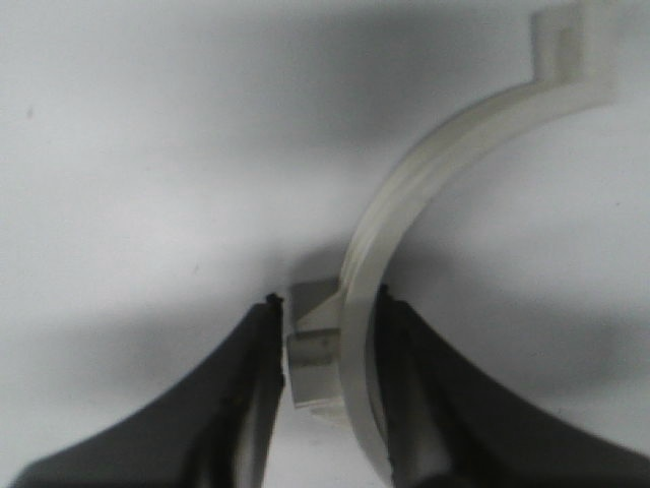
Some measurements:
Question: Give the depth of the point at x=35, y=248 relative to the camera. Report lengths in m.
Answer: 0.12 metres

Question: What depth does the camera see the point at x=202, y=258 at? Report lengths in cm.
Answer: 13 centimetres

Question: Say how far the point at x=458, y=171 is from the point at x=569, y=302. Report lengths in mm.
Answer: 53 millimetres

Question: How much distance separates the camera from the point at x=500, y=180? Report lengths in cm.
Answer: 12 centimetres

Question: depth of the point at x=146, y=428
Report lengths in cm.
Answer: 7 centimetres

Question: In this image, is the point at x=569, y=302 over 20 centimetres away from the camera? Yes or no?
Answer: no

